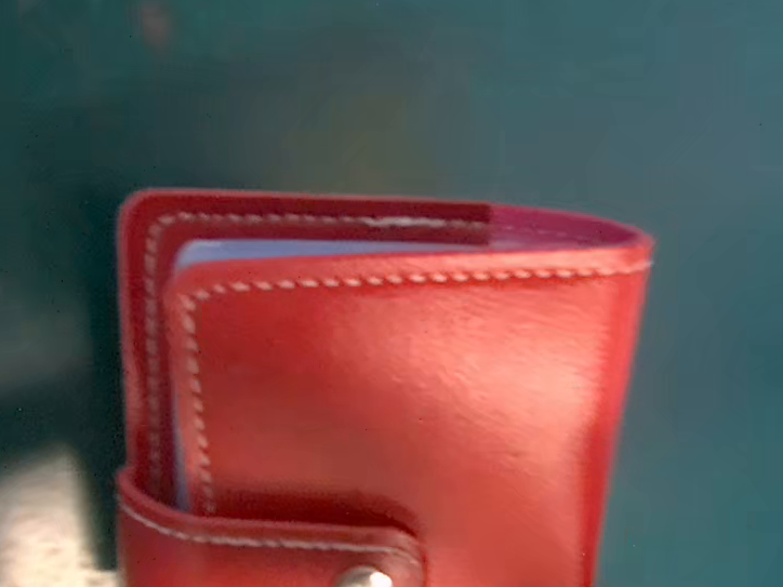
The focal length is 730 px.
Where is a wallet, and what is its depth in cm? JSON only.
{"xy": [377, 360], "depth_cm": 10.2}
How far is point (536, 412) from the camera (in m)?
0.112
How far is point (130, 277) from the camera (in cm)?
10.3
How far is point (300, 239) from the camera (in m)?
0.102
